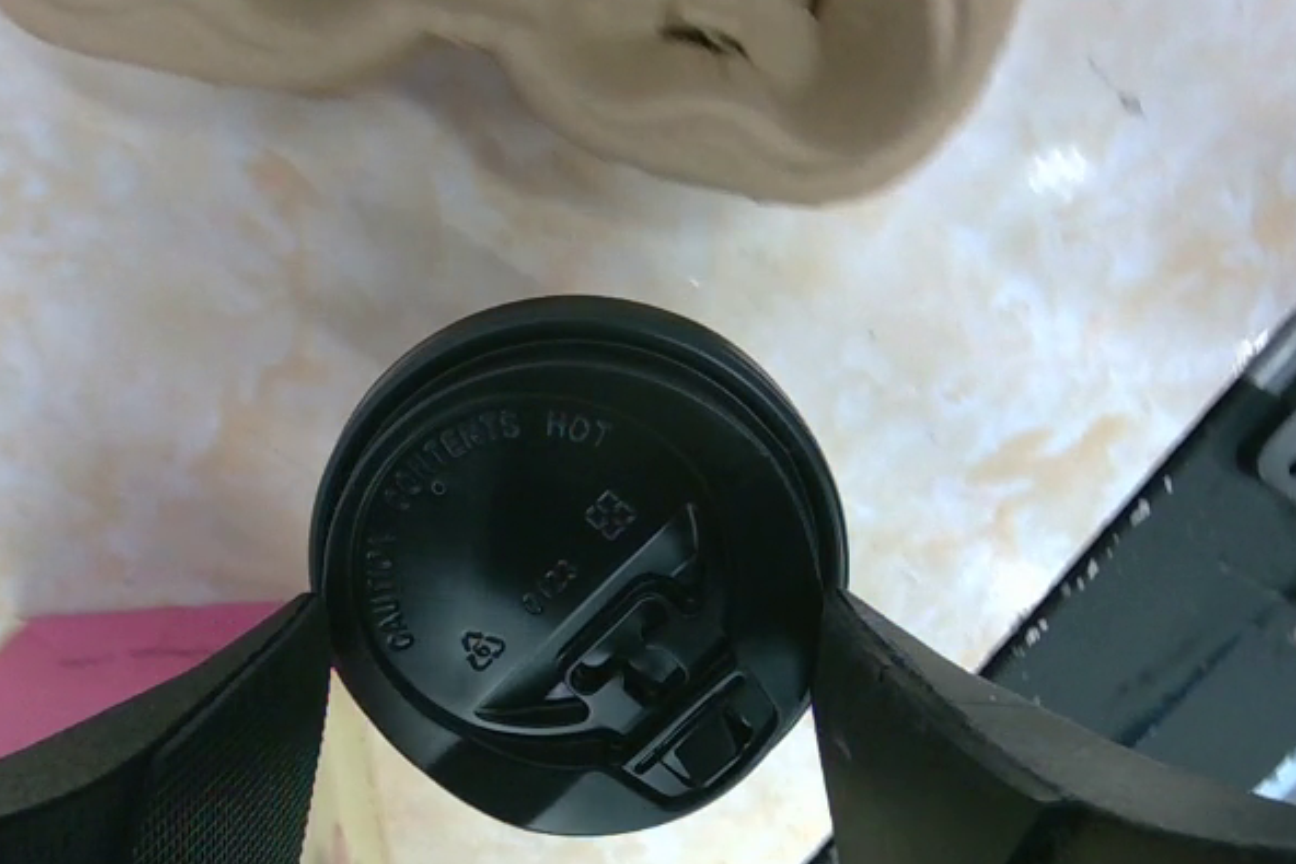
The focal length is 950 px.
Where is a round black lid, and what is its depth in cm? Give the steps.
Location: (581, 552)
Edge pixels: (390, 370), (770, 749)
Apparent size = sqrt((770 - 390)^2 + (749 - 370)^2) = 537 px
Actual size ≈ 8.6 cm
Distance = focal length * actual size / apparent size = 950 * 8.6 / 537 = 15.2 cm
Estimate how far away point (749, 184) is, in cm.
20.0
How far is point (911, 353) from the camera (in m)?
0.289
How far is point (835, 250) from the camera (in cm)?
27.6
